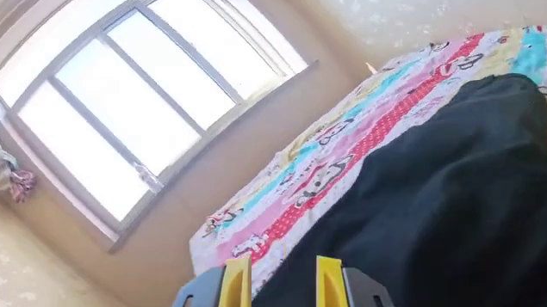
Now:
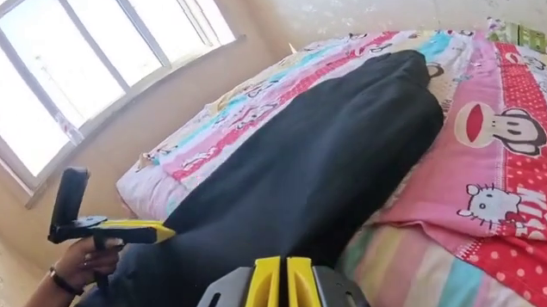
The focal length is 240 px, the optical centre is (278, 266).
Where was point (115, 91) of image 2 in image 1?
[190, 136]
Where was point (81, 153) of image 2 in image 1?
[162, 200]
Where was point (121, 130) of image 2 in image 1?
[199, 176]
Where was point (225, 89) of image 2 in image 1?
[304, 123]
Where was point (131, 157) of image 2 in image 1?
[212, 203]
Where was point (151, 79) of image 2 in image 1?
[226, 120]
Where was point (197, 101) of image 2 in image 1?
[276, 139]
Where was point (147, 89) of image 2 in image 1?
[224, 130]
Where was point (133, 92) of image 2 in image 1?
[209, 135]
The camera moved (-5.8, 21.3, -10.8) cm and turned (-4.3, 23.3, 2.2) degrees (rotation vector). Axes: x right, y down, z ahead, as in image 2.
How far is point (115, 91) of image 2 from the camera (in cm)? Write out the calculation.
In image 1: (190, 136)
Lens distortion: too large to triangulate
Depth ≈ 114.1 cm
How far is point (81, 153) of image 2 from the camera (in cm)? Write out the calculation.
In image 1: (162, 200)
Lens distortion: too large to triangulate
Depth ≈ 108.3 cm
